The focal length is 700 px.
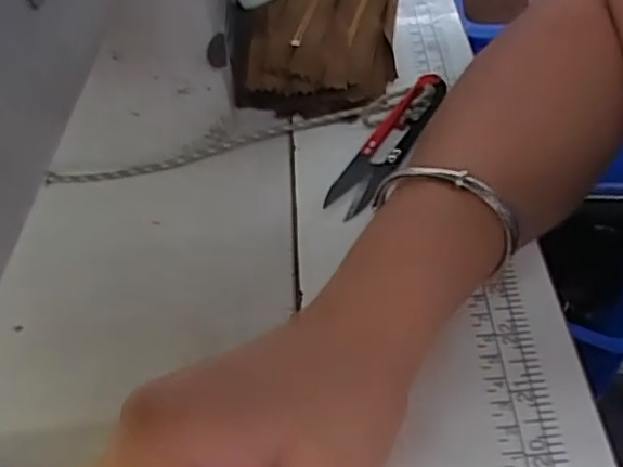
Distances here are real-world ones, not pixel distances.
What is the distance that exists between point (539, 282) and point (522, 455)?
0.258 ft

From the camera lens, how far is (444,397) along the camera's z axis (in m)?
0.275

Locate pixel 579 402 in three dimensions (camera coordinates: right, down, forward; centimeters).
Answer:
(10.4, 6.5, 27.2)

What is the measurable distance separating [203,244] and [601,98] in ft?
0.646

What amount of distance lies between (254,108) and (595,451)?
9.57 inches

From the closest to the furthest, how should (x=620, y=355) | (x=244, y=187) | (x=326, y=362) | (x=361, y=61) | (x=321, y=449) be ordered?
(x=321, y=449) < (x=326, y=362) < (x=244, y=187) < (x=361, y=61) < (x=620, y=355)

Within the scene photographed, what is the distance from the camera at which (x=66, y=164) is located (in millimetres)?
369

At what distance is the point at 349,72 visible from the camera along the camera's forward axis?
38.3 cm

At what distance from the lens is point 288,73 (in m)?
0.371

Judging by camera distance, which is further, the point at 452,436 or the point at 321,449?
the point at 452,436

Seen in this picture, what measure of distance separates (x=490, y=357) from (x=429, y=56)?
203 millimetres

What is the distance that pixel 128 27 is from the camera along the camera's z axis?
308 millimetres

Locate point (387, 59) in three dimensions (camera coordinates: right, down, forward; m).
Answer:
(0.044, -0.101, 0.402)

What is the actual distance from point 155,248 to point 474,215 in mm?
152

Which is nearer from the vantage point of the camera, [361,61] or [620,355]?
[361,61]

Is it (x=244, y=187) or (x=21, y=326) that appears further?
(x=244, y=187)

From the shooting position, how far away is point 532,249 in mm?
305

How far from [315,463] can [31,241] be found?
0.673 feet

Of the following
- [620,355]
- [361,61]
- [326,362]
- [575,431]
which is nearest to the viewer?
[326,362]

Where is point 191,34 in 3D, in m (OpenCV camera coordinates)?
(-0.056, -0.093, 0.327)

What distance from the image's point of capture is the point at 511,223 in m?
0.273

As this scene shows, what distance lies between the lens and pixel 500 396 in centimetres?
27.4

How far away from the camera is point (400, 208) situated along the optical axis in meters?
0.269
